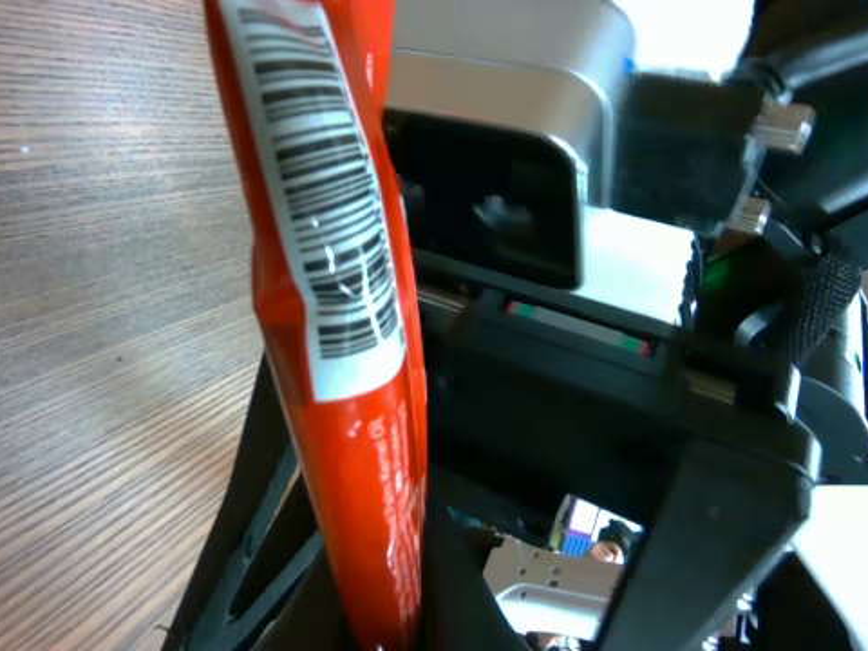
Q1. how far is the barcode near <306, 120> off the gripper line vertically in the hand cam
In cm, please.
A1. up: 6.6 centimetres

Q2. Which gripper-frame move puts the fingers right at the red stick packet in cm?
A2. left: 0.8 centimetres; up: 7.2 centimetres; back: 1.7 centimetres

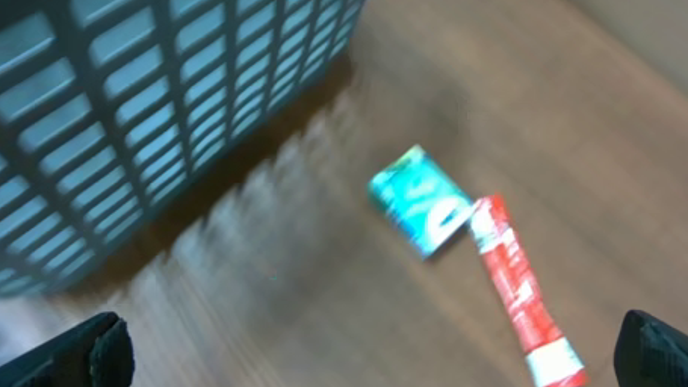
Q3. how far is the grey basket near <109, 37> off the gripper line vertically in the hand cam
In cm, please.
A3. up: 3.7 centimetres

Q4. Which gripper-frame move puts the fingers right at the red stick packet near <552, 360> in cm?
A4. right: 13.2 centimetres; down: 21.7 centimetres; forward: 19.2 centimetres

